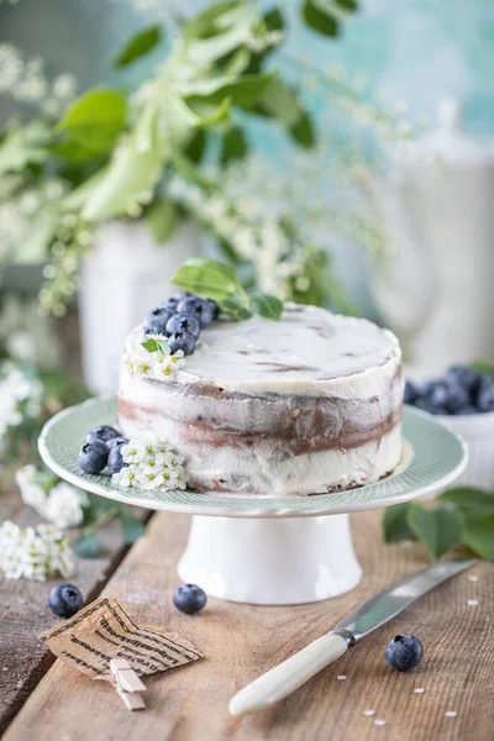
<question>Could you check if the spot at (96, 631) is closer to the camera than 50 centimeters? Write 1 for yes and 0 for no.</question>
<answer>0</answer>
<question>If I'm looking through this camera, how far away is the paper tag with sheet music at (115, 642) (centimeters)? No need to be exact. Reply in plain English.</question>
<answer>Roughly 75 centimeters from the viewpoint.</answer>
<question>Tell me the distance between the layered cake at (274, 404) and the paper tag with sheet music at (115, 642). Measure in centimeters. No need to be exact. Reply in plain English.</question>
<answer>Approximately 13 centimeters.</answer>
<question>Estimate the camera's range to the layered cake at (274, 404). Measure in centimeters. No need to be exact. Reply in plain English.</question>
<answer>Looks like 75 centimeters.</answer>
